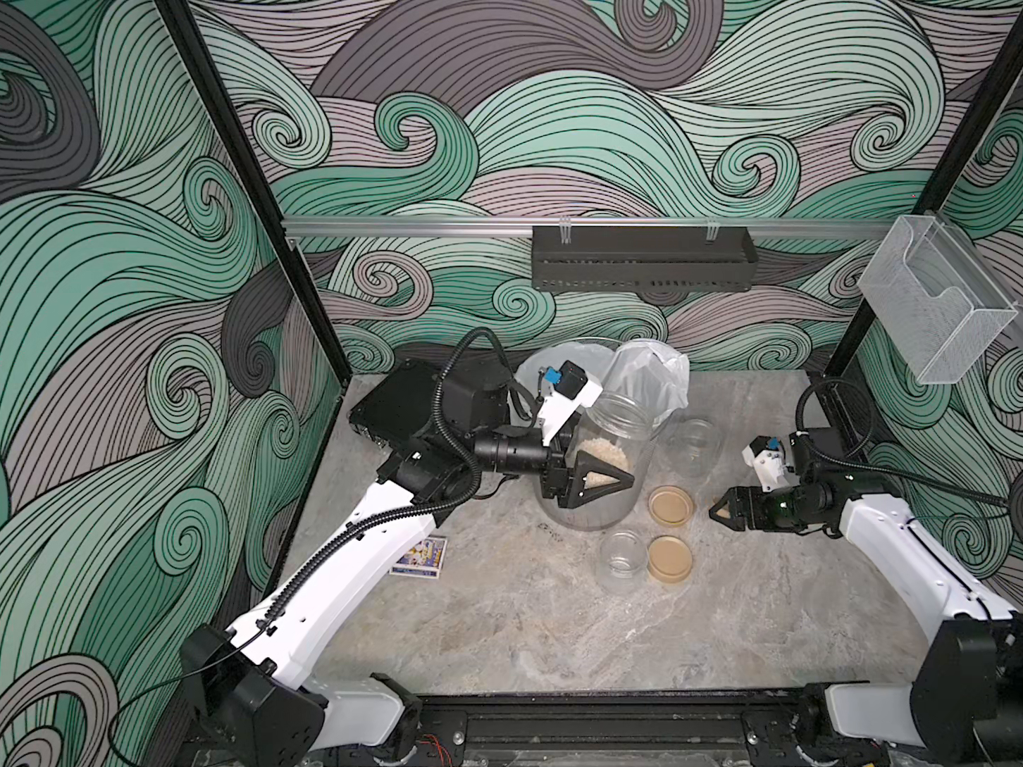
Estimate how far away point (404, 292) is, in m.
1.10
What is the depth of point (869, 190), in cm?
93.1
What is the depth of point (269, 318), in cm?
97.6
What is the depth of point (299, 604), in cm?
42.3
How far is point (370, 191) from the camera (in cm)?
94.4
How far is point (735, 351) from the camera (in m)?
1.23
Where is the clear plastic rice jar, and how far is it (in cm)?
(695, 446), 99.5 cm
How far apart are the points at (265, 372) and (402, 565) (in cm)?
44.6
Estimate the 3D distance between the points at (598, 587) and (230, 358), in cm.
74.2
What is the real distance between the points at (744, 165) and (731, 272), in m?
0.19
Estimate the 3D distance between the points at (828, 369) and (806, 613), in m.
0.63
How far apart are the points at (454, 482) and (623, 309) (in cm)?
74.9
